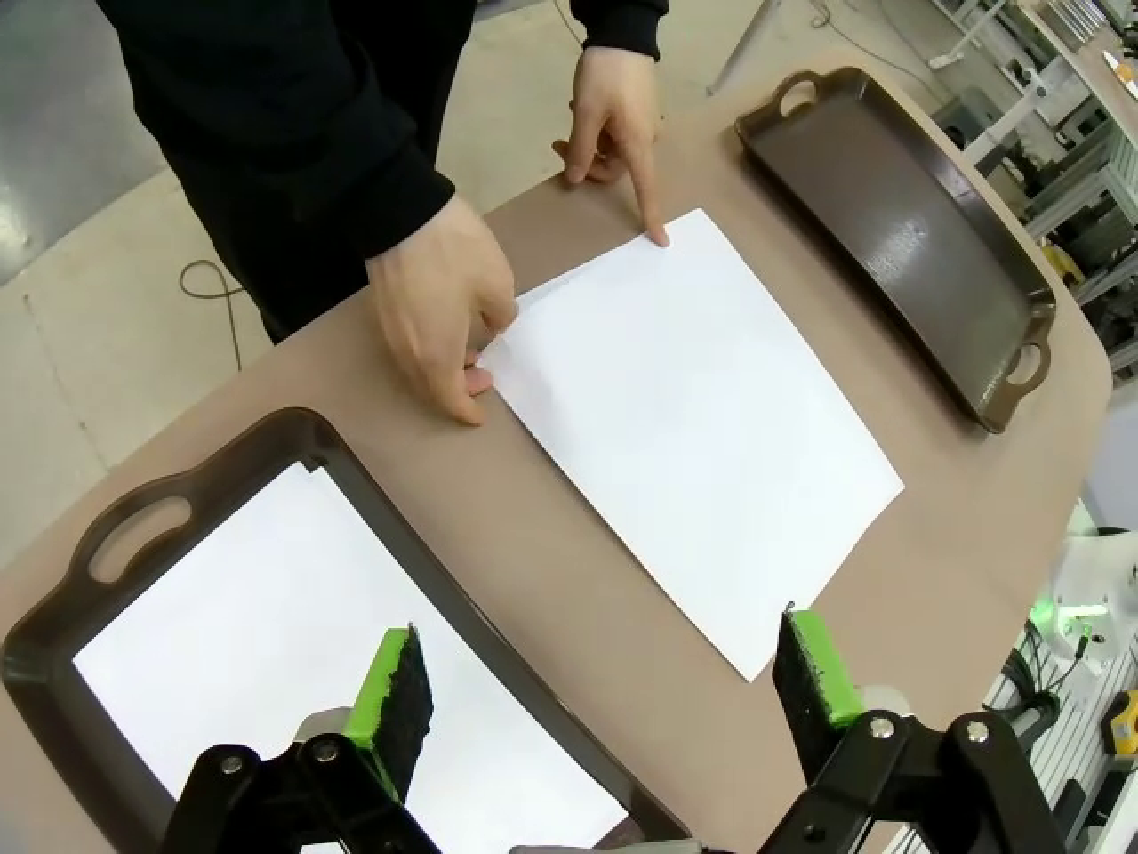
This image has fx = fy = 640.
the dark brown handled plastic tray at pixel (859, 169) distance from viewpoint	59.9 centimetres
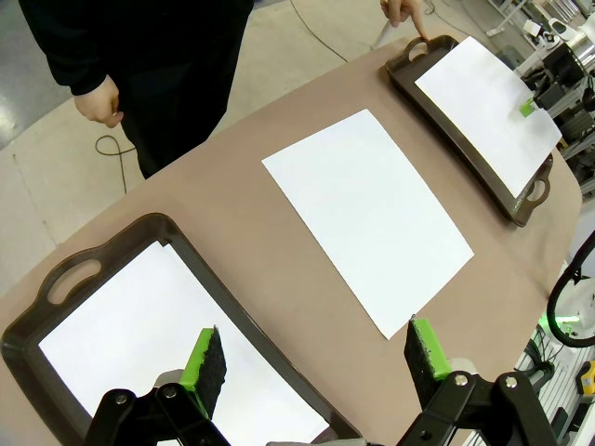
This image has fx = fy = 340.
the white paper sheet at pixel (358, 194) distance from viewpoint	47.2 centimetres
